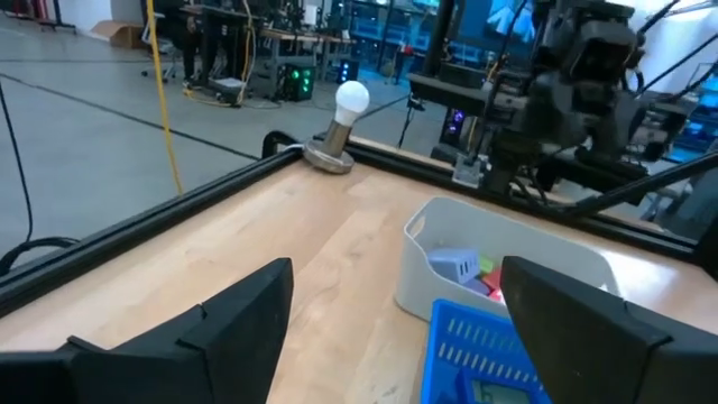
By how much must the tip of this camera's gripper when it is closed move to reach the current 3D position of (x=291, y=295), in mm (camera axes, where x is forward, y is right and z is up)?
(-6, -30, -7)

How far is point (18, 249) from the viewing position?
1242 millimetres

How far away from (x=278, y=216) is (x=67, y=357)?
45.4 centimetres

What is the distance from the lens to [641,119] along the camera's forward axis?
36.7 cm

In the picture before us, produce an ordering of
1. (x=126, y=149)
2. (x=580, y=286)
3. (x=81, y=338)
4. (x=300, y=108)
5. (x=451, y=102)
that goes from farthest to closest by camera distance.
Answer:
(x=300, y=108) > (x=126, y=149) > (x=451, y=102) > (x=81, y=338) > (x=580, y=286)

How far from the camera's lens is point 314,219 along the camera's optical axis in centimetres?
49.1

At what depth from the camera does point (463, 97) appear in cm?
105.2

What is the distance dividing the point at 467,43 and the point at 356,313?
917 mm

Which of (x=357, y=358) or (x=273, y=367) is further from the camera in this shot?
(x=357, y=358)

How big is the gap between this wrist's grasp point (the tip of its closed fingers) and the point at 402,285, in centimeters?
25.9

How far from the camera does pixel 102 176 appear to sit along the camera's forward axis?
6.893 feet

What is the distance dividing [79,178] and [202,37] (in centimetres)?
249.4

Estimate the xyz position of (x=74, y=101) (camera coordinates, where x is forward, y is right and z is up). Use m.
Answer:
(3.156, -2.522, 0.916)

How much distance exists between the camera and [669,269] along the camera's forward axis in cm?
56.9

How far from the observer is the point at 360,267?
1.357 feet

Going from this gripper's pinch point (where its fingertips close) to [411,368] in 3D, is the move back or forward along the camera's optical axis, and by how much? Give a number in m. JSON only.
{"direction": "forward", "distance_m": 0.191}

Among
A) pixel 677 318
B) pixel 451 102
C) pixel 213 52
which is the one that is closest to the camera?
pixel 677 318

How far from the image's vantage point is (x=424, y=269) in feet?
1.080

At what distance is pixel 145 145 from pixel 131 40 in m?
3.496

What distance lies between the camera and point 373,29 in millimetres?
4824

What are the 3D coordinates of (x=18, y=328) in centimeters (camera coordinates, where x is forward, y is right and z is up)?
(26.4, -25.1, -8.9)

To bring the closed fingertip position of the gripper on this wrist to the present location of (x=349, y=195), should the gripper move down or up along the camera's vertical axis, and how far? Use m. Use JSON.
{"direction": "up", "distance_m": 0.035}

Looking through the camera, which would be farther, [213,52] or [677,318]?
[213,52]

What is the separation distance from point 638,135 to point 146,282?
509 mm

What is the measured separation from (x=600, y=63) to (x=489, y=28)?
2.385 ft

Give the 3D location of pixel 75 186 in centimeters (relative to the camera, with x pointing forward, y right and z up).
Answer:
(194.8, -155.0, 10.4)

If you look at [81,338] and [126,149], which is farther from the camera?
[126,149]
